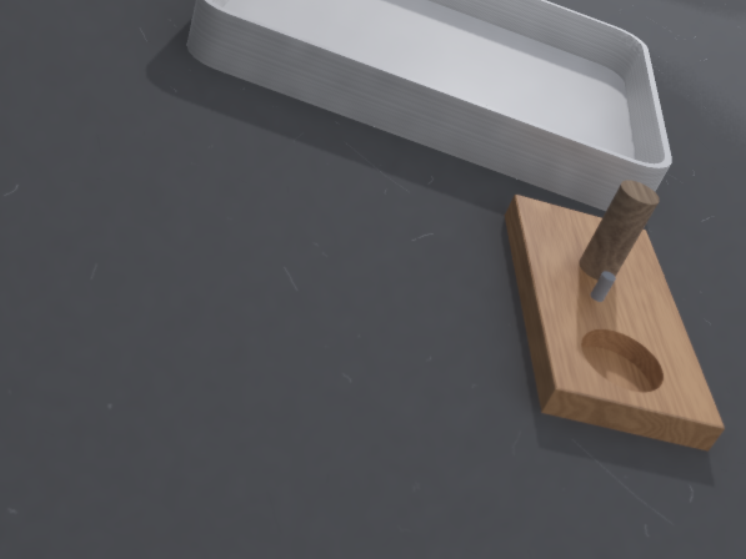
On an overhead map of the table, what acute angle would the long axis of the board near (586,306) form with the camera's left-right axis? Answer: 90 degrees
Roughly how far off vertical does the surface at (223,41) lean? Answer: 0 degrees
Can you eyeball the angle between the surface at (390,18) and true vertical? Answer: 90 degrees
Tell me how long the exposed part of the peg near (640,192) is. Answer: 0.04 metres
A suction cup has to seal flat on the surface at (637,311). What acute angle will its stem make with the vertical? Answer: 0 degrees
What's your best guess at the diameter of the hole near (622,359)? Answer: 0.03 metres
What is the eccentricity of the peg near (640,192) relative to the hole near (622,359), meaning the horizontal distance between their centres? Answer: 0.05 metres
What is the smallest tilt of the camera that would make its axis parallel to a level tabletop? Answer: 36 degrees
